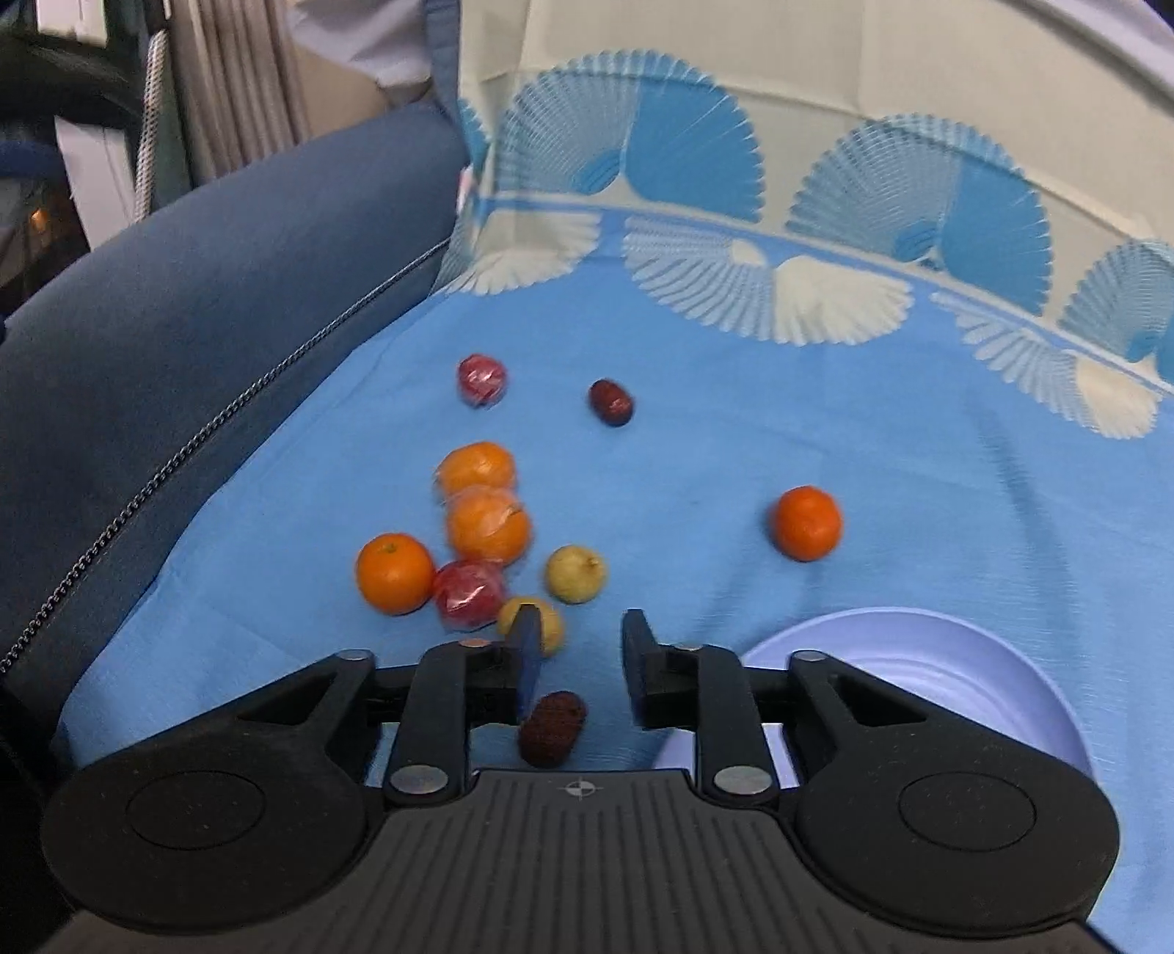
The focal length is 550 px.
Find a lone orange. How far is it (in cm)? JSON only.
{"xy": [806, 523], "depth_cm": 24.9}
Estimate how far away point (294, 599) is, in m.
0.25
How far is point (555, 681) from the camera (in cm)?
22.1
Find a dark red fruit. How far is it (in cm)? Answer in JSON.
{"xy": [552, 727], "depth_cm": 19.2}
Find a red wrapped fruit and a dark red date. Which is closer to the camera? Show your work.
Red wrapped fruit: pixel (470, 593), depth: about 22.8 cm
Dark red date: pixel (611, 402), depth: about 32.2 cm
Compare the depths: 22.8 < 32.2
Closer: red wrapped fruit
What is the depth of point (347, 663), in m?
0.09
